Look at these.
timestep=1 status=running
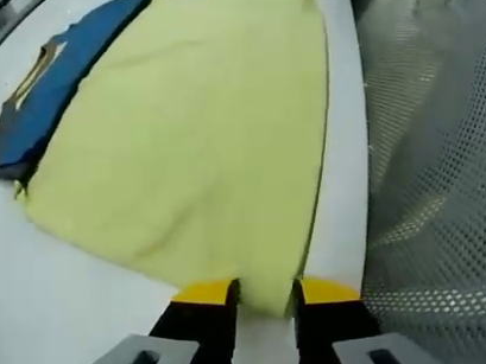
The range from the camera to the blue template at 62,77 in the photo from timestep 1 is 228 mm.
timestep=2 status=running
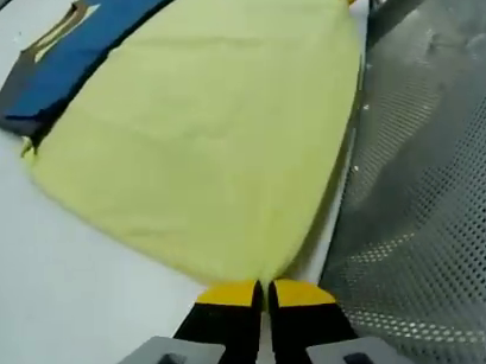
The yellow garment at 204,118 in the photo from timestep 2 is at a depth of 177 mm.
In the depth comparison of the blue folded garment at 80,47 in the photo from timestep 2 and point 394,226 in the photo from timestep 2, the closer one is point 394,226 in the photo from timestep 2.
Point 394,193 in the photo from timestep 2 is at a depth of 143 mm.
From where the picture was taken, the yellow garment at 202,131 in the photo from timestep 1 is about 170 mm away.
